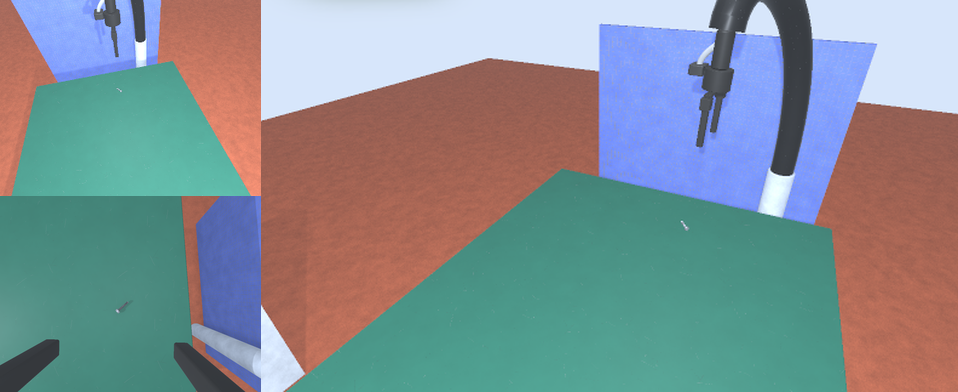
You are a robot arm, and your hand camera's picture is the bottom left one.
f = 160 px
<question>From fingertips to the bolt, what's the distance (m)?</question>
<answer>around 0.261 m</answer>
